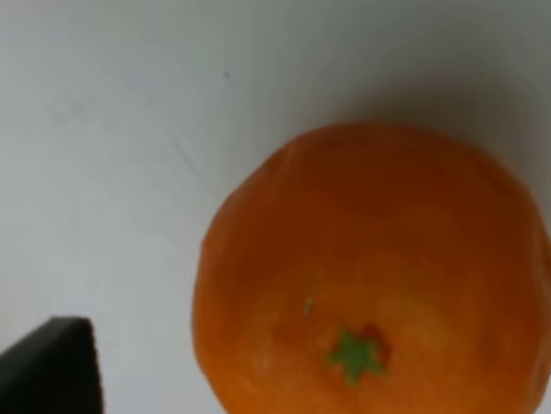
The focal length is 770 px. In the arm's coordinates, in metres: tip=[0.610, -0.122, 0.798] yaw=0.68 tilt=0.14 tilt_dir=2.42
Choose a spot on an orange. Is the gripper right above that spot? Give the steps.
Orange: pixel (376, 291)
Going straight down, the gripper lands at: (391, 304)
Gap right in the image ≈ -0.002 m
Gap up in the image ≈ 0.002 m
Image right, in the arm's axes = (cos(yaw), sin(yaw)) = (cos(0.68), sin(0.68)) = (0.778, 0.629)
Image up, in the arm's axes = (-sin(yaw), cos(yaw)) = (-0.629, 0.778)
Move = gap right × image right + gap up × image up = -0.002 × (0.778, 0.629) + 0.002 × (-0.629, 0.778) = (-0.003, 0.000) m
New position = tip + move = (0.610, -0.122) + (-0.003, 0.000) = (0.607, -0.122) m
Distance to move = √((-0.003)² + 0.000²) = 0.003 m
Lined up (within 0.02 m)? 0.003 < 0.02, so yes
